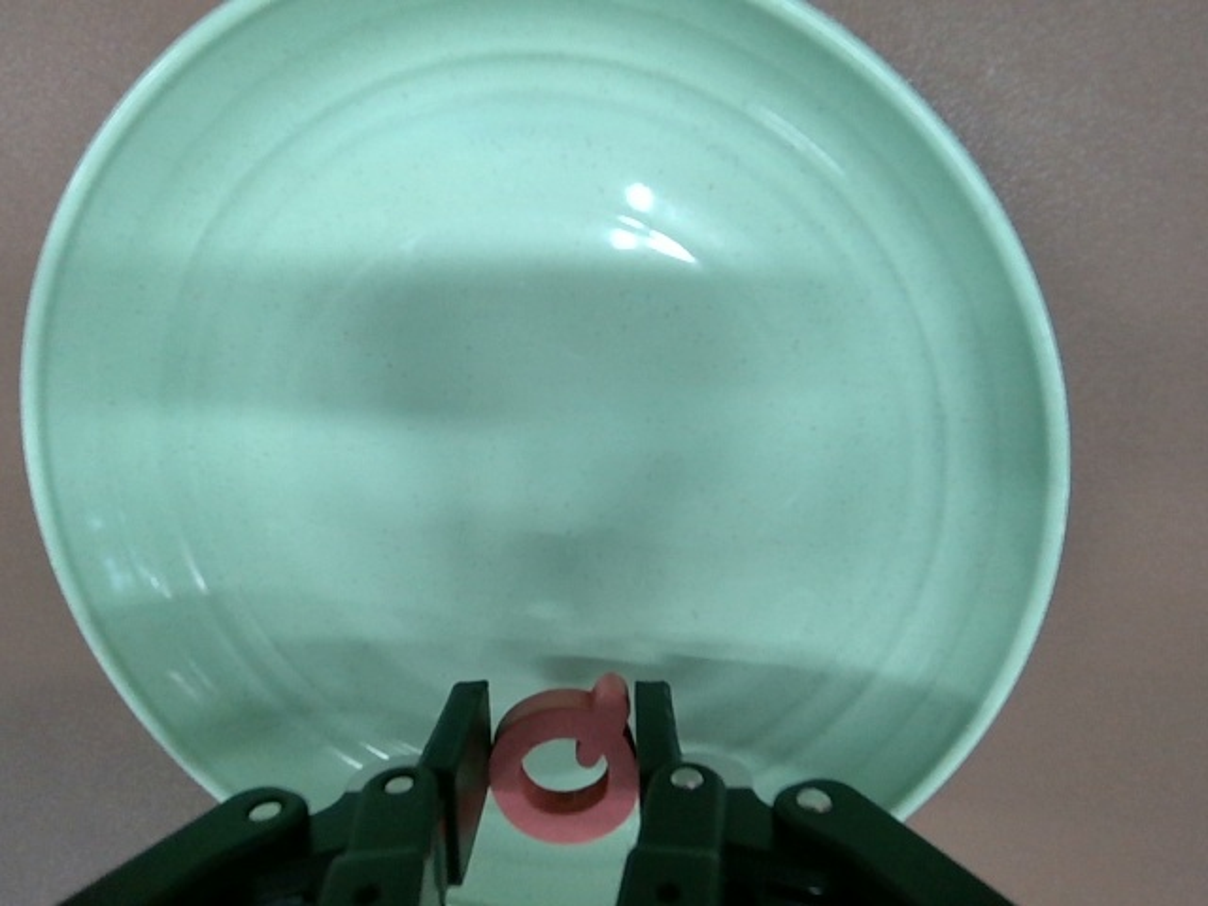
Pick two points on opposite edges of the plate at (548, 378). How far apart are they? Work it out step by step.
Actual size ≈ 19.0 cm
Edge pixels: (23, 391), (1064, 414)
Apparent size = √((1064 − 23)² + (414 − 391)²) = 1041 px
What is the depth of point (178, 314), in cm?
15.1
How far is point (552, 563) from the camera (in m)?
0.162
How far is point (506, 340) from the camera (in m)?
0.150
